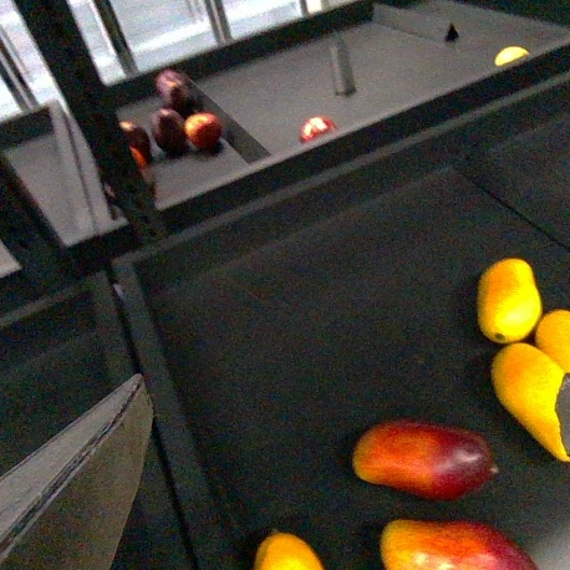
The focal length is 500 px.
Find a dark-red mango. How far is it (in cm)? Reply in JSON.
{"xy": [423, 459], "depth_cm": 41.9}
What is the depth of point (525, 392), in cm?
45.6
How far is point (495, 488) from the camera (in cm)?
43.8
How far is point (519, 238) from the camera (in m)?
0.70
